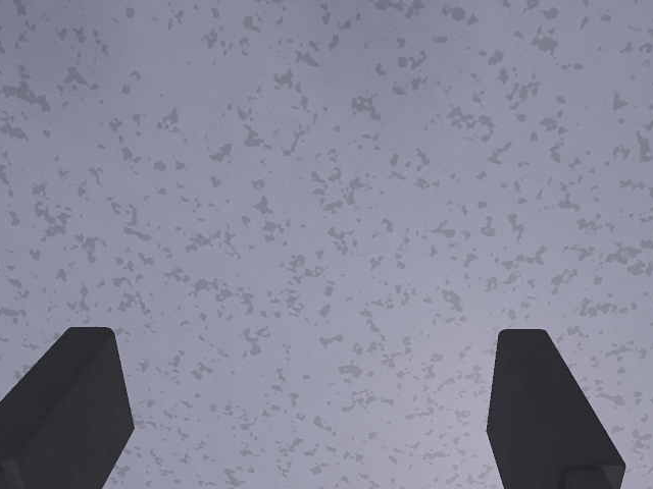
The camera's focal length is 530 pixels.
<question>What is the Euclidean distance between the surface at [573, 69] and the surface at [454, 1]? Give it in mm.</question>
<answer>Roughly 38 millimetres.</answer>
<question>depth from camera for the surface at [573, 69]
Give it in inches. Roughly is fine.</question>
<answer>The camera is 6 inches from the surface at [573, 69].</answer>
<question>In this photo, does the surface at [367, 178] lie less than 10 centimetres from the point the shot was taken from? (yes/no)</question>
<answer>No.</answer>
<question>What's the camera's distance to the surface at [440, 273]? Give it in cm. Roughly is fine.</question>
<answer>The camera is 17 centimetres from the surface at [440, 273].</answer>
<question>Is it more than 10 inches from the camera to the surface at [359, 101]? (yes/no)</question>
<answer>No.</answer>
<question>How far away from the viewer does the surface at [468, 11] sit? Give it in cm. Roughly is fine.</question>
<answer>I'd say 14 centimetres.</answer>
